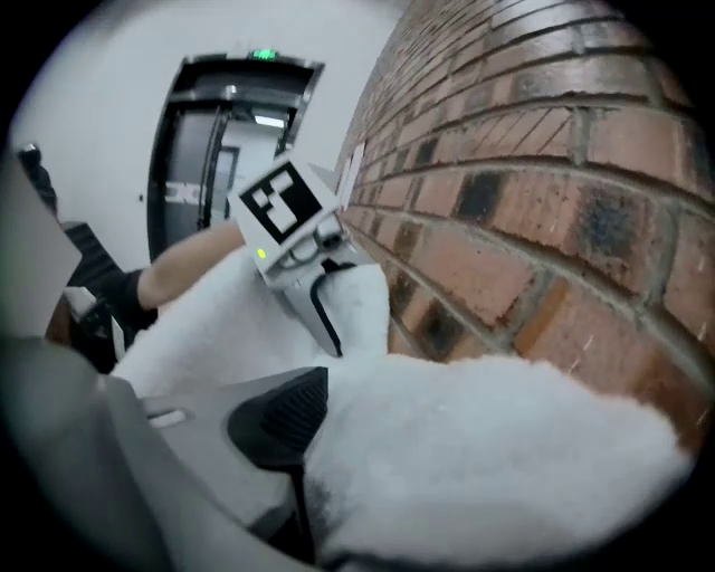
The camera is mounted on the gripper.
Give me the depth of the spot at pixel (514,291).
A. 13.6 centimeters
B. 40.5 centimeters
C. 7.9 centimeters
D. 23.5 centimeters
C. 7.9 centimeters
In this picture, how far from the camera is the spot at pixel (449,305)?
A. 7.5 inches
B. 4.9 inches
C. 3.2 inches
B. 4.9 inches
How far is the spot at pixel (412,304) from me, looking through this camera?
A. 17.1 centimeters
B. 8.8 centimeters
A. 17.1 centimeters
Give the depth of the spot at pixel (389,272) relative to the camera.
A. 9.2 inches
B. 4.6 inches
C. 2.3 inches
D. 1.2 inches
A. 9.2 inches
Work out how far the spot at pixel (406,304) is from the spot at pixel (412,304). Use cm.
1.2 centimeters
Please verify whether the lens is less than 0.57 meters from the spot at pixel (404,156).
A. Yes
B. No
A. Yes
